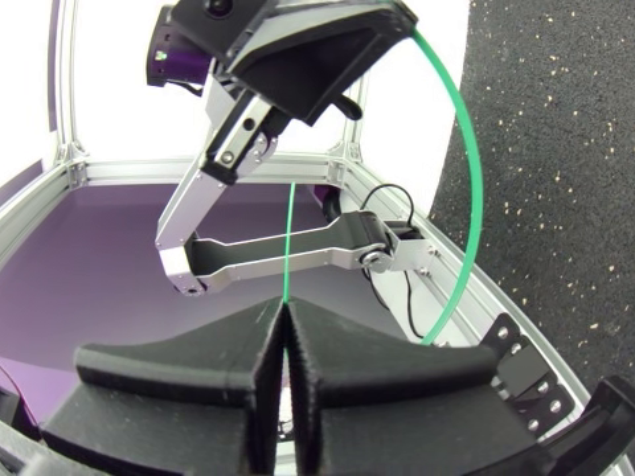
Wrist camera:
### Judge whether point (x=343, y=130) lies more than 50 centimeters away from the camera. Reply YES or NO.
YES

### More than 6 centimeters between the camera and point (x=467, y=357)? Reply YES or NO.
NO

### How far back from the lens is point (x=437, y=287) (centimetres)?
Somewhere near 43.8 centimeters.

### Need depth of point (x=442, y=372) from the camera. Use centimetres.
I'd say 4.1 centimeters.

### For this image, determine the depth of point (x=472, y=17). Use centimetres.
Somewhere near 31.0 centimeters.

